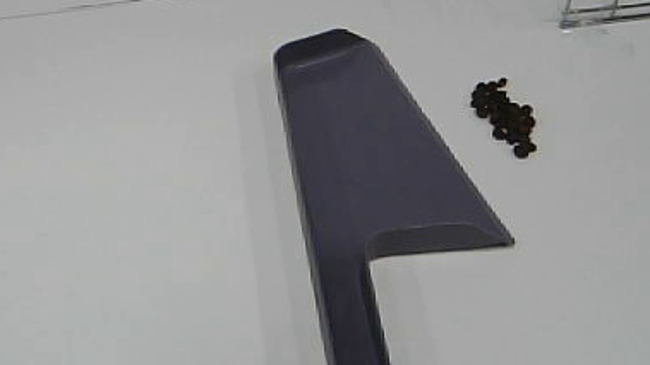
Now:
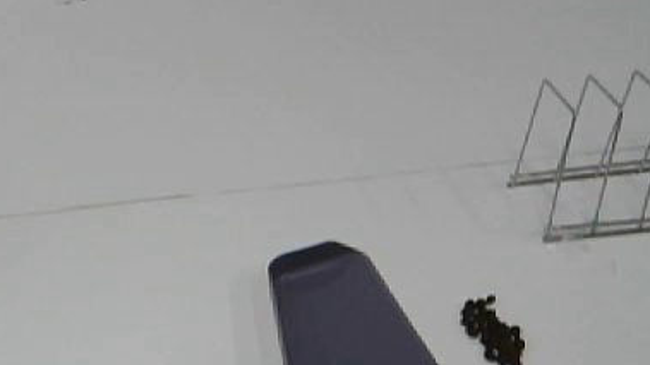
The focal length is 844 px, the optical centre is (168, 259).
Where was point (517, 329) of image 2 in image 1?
[527, 109]
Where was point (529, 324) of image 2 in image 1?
[539, 106]
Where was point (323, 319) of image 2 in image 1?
[329, 104]
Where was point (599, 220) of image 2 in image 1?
[619, 4]
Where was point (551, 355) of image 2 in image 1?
[561, 134]
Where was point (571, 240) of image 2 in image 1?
[589, 25]
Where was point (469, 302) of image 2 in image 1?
[480, 84]
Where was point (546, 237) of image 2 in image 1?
[563, 22]
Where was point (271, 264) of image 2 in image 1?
[277, 53]
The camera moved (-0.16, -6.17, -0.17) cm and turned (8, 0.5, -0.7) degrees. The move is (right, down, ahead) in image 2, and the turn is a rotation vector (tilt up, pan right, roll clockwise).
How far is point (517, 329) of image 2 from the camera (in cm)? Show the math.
In image 1: (527, 109)
Lens distortion: small
Without the rotation = (527, 109) rotated by (-8, -0.5, 0.7) degrees = (514, 233)
Parallax in y = 233 - 329 = -96 px
Pixels from centre = 233 - 259 = -26 px
Depth = (focal length * move down - pixels from centre * move ahead) / parallax = (844 * (-6.17) - (-26) * (-0.17)) / (-96) = (-5207.48 - 4.42) / (-96) = -5211.9 / (-96) = 54.3 cm
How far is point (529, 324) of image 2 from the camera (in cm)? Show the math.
In image 1: (539, 106)
Lens distortion: small
Without the rotation = (539, 106) rotated by (-8, -0.5, 0.7) degrees = (526, 230)
Parallax in y = 230 - 324 = -94 px
Pixels from centre = 230 - 259 = -29 px
Depth = (focal length * move down - pixels from centre * move ahead) / parallax = (844 * (-6.17) - (-29) * (-0.17)) / (-94) = (-5207.48 - 4.93) / (-94) = -5212.41 / (-94) = 55.5 cm
